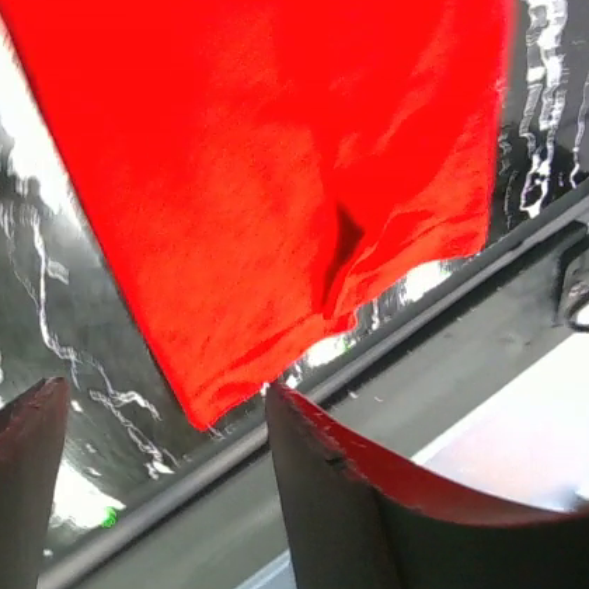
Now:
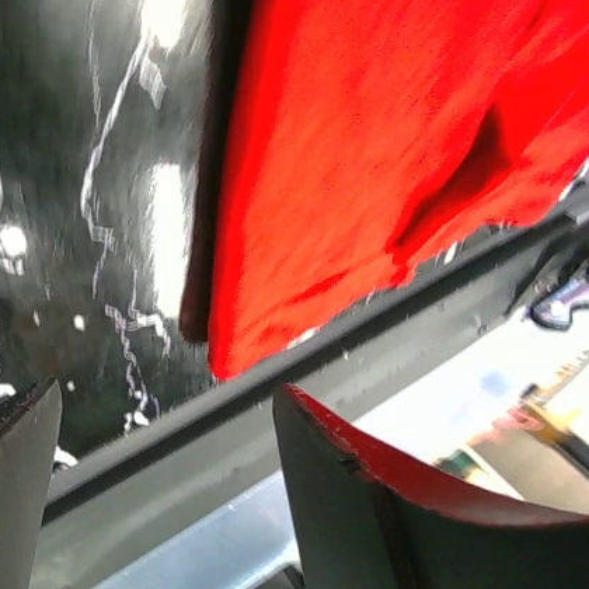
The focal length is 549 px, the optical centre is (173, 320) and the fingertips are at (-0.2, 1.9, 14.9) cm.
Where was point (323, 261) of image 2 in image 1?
[251, 332]
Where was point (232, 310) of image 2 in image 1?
[176, 381]
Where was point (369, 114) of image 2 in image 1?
[223, 239]
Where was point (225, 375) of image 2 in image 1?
[201, 426]
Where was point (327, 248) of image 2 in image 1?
[250, 323]
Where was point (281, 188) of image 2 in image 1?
[173, 300]
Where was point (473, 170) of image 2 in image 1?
[361, 239]
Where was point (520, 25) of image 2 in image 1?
[317, 151]
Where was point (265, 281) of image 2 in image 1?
[198, 356]
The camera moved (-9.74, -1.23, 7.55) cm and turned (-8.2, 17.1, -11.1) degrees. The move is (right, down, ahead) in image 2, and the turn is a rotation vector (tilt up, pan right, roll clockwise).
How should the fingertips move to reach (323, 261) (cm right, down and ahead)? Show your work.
Match in image 1: (251, 332)
Lens distortion: small
With the camera's turn undone = (251, 332) rotated by (8.2, -17.1, 11.1) degrees = (91, 252)
Parallax in x = 91 − 323 = -232 px
Pixels from centre = 91 − 173 = -82 px
Depth = (focal length × move right − pixels from centre × move ahead) ÷ parallax = (549 × (-9.74) − (-82) × 7.55) ÷ (-232) = (-5347.26 − (-619.1)) ÷ (-232) = -4728.16 ÷ (-232) = 20.4 cm
Right of the camera = (x − centre x) × depth ÷ focal length = (323 − 173) × 20.4 ÷ 549 = 5.6 cm
Down from the camera = (y − centre y) × depth ÷ focal length = (261 − 320) × 20.4 ÷ 549 = -2.2 cm
From the fingertips = (right, down, depth) − fingertips = (5.6, -2.2, 20.4) − (-0.2, 1.9, 14.9) = (5.8, -4.1, 5.5) cm
Between the fingers? no
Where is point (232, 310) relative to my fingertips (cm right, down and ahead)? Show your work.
Match in image 1: (176, 381)
Lens distortion: small
With the camera's turn undone = (176, 381) rotated by (8.2, -17.1, 11.1) degrees = (4, 286)
Parallax in x = 4 − 232 = -228 px
Pixels from centre = 4 − 173 = -169 px
Depth = (focal length × move right − pixels from centre × move ahead) ÷ parallax = (549 × (-9.74) − (-169) × 7.55) ÷ (-228) = (-5347.26 − (-1275.95)) ÷ (-228) = -4071.31 ÷ (-228) = 17.9 cm
Right of the camera = (x − centre x) × depth ÷ focal length = (232 − 173) × 17.9 ÷ 549 = 1.9 cm
Down from the camera = (y − centre y) × depth ÷ focal length = (310 − 320) × 17.9 ÷ 549 = -0.3 cm
From the fingertips = (right, down, depth) − fingertips = (1.9, -0.3, 17.9) − (-0.2, 1.9, 14.9) = (2.1, -2.2, 3.0) cm
Between the fingers? no
